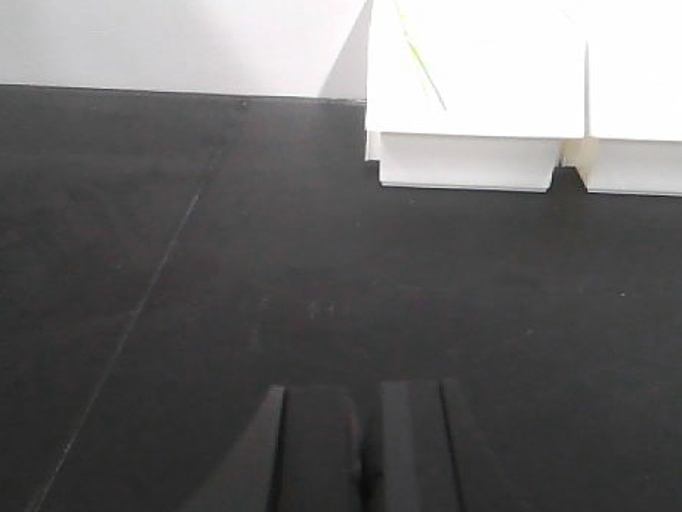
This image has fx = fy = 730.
[INFO] camera-nearest of the spot at (36, 416) and the spot at (475, 335): The spot at (36, 416)
[INFO] greater camera distance (the spot at (318, 449), the spot at (167, 249)): The spot at (167, 249)
[INFO] sensor-to-spot at (339, 410) distance: 10.5 cm
[INFO] estimated depth of the spot at (431, 351): 39.0 cm
[INFO] the spot at (306, 85) range from camera: 74.0 cm
